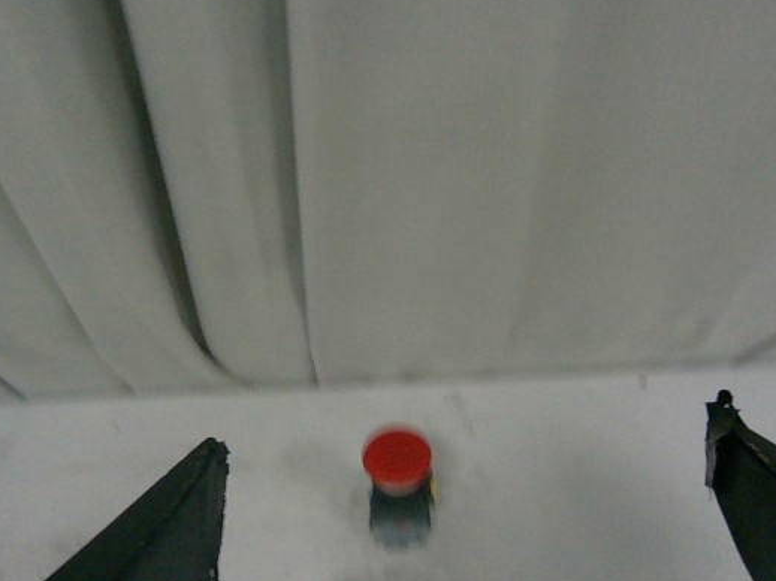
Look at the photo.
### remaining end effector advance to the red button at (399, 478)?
5.8 inches

